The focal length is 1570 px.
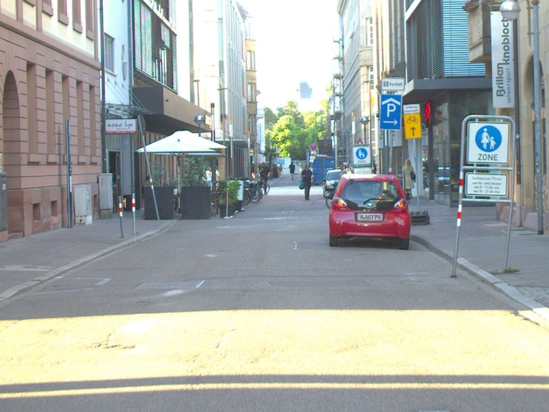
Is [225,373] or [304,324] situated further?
[304,324]

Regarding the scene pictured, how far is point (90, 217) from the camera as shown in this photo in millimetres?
43758

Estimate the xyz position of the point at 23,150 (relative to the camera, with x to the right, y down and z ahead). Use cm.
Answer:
(-572, -126, 3596)

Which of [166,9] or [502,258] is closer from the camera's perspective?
[502,258]

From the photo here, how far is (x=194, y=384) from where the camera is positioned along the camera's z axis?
11.5 meters

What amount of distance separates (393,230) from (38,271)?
27.7 feet

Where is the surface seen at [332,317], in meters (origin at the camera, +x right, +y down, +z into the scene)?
(0.61, 1.16, 16.57)

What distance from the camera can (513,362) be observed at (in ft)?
42.0

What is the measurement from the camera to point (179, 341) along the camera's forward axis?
47.7 ft

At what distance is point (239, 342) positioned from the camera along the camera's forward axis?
14228 millimetres

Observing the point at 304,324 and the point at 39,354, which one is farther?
the point at 304,324

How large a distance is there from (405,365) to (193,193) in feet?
118

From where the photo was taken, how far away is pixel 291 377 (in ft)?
38.8

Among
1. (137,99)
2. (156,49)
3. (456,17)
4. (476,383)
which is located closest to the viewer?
(476,383)

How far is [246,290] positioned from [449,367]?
311 inches

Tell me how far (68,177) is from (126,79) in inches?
537

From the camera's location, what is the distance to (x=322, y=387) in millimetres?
11375

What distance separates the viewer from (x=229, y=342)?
14196 millimetres

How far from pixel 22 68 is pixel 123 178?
49.0ft

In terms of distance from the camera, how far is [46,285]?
22395 millimetres

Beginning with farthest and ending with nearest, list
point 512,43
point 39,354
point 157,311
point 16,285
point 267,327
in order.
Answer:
point 512,43 > point 16,285 > point 157,311 > point 267,327 > point 39,354

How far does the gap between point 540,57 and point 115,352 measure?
21.8m

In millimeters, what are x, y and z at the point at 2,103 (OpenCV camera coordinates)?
(-5684, -2119, 32848)
